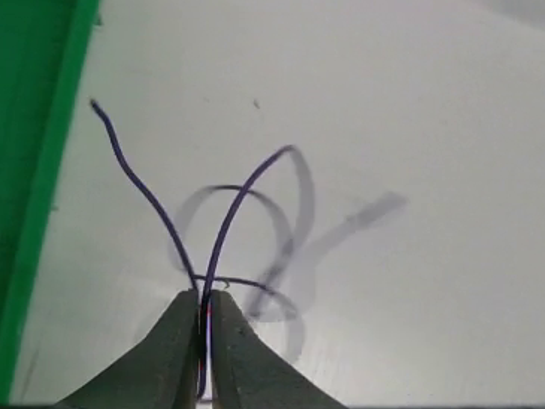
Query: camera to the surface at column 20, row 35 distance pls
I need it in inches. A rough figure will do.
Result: 14
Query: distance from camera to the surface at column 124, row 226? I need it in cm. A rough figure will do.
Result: 36
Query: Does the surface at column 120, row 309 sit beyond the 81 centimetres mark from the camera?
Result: No.
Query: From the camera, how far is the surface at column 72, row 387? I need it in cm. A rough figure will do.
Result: 34
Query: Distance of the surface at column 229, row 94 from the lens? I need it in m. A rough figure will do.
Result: 0.39
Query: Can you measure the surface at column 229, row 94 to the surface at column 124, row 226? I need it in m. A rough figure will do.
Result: 0.11
